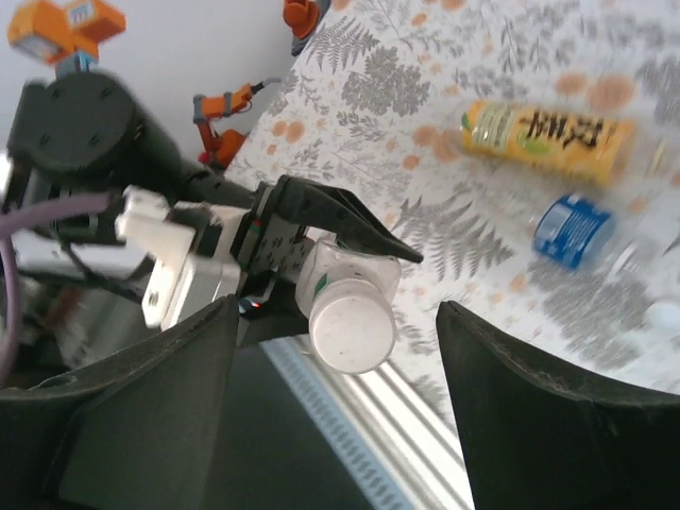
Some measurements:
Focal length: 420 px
To drag a cursor across this photo from the white cap seen at [353, 328] to the yellow bottle seen at [584, 146], which way would you move the mouse, left or right? Right.
Which way does the yellow bottle seen at [584, 146] travel if it's shoved inward, toward the photo's middle, left or right? Left.
Which side of the photo, top or bottom, should a crop start from so that the white cap seen at [353, 328] disappears before the yellow bottle seen at [584, 146]? Bottom.
